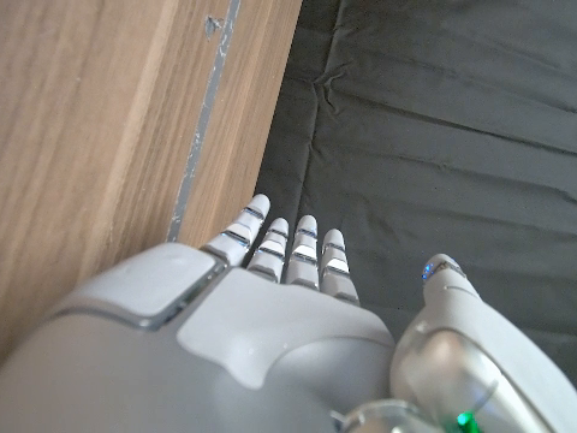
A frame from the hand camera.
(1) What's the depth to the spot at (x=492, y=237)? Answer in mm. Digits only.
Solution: 504
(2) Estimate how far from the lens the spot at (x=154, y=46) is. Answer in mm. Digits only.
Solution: 171
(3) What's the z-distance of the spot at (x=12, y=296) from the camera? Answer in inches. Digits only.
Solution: 4.9
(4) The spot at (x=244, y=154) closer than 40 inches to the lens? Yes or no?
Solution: yes
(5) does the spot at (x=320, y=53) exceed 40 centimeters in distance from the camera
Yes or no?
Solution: yes
